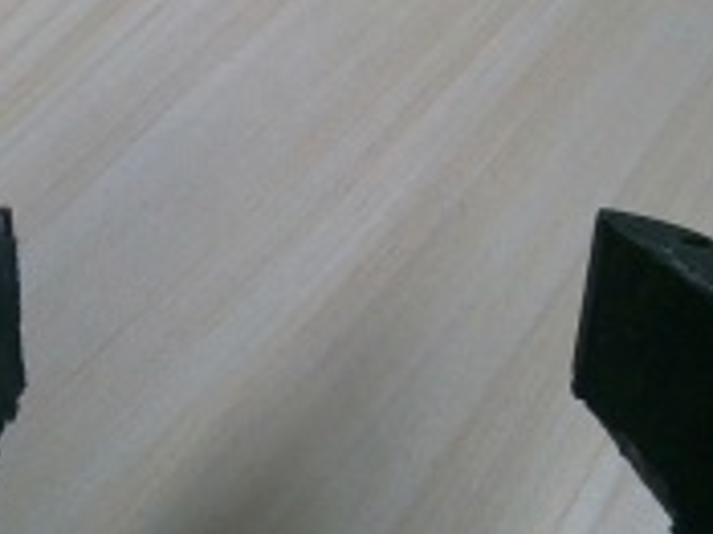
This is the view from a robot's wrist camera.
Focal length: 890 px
Along the camera's viewing axis, the spot at pixel (364, 401) is 16.1 centimetres out.
Going straight from the spot at pixel (454, 356) to the spot at pixel (617, 193) covers 5.3 centimetres.
Of the spot at pixel (617, 193) and the spot at pixel (291, 430), the one with the larger depth is the spot at pixel (617, 193).
The spot at pixel (315, 193) and the spot at pixel (503, 161) are 4.1 centimetres apart.
With the spot at pixel (702, 356) set to zero depth, the spot at pixel (315, 193) sits at 9.1 centimetres.
The estimated distance from the spot at pixel (291, 430) to the spot at pixel (364, 401) is 1.4 centimetres.
The image puts the spot at pixel (503, 161) at a depth of 19.0 centimetres.
The distance between the lens and the spot at pixel (454, 356) is 16.8 centimetres.
